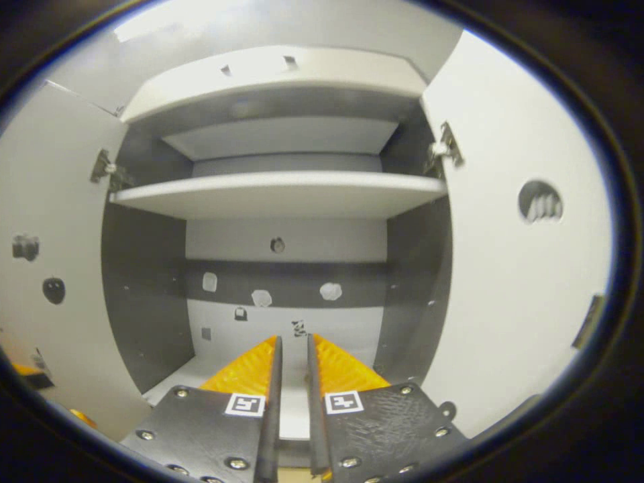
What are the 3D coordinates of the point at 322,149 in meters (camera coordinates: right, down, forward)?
(0.007, -0.245, 0.465)

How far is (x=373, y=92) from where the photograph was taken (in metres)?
0.228

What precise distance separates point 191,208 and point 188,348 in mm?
428

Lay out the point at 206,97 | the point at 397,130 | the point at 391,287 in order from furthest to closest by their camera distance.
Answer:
the point at 391,287 > the point at 397,130 > the point at 206,97

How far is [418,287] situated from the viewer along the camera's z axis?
319 mm

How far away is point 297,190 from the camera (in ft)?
0.849

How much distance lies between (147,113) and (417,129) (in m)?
0.424

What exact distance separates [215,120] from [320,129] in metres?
0.192

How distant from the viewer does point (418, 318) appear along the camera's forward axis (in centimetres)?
30.4

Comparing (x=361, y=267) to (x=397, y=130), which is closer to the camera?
(x=397, y=130)

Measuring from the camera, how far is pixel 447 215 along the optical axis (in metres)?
0.237

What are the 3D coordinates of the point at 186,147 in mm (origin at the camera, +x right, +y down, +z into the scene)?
(-300, -251, 377)

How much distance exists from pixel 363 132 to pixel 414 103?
143 mm

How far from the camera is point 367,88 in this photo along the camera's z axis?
22.0cm

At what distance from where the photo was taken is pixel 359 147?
0.450 m

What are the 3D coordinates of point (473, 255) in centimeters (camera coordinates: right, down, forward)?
(15.5, 1.4, 17.9)

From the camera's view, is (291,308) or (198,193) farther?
(291,308)

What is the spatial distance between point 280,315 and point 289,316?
2.1cm

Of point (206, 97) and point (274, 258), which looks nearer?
point (206, 97)

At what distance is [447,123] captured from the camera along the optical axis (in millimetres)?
186

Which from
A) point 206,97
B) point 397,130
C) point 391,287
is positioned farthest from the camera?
point 391,287

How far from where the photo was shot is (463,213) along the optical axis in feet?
0.640

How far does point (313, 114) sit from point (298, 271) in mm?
369
